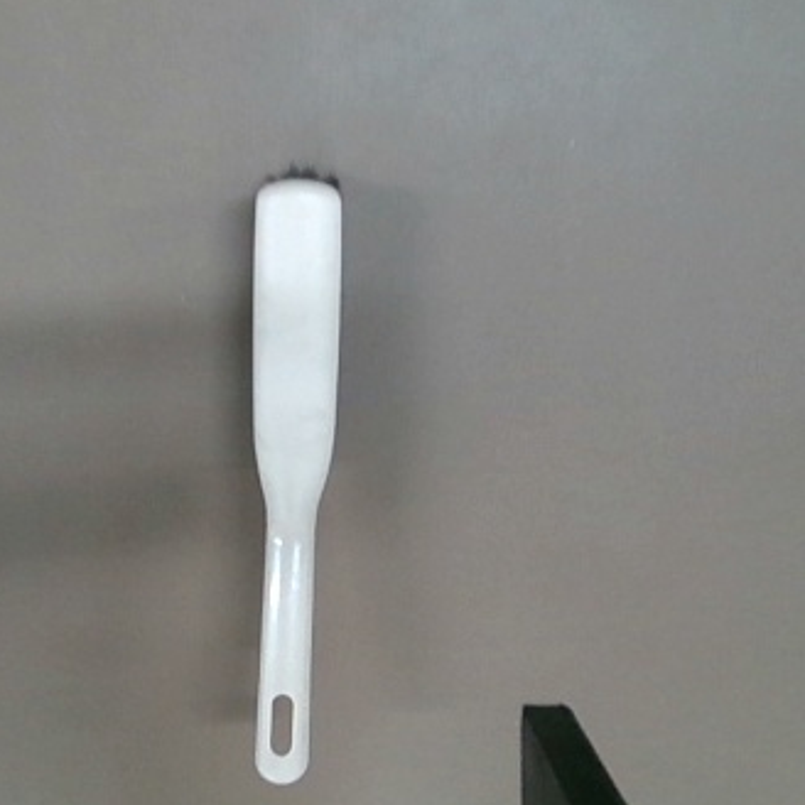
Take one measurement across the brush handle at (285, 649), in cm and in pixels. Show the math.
Real size ~ 12.5 cm
Edge pixels: (281, 781), (289, 531)
Apparent size = sqrt((289 - 281)**2 + (781 - 531)**2) = 250 px
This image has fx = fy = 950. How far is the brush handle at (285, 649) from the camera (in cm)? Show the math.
Distance from the camera = focal length * real size / apparent size = 950 * 12.5 / 250 = 47.5 cm
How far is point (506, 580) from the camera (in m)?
0.510
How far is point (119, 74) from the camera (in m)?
0.451
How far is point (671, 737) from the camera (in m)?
0.528
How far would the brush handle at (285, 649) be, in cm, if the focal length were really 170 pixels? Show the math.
Distance from the camera = focal length * real size / apparent size = 170 * 12.5 / 250 = 8.5 cm
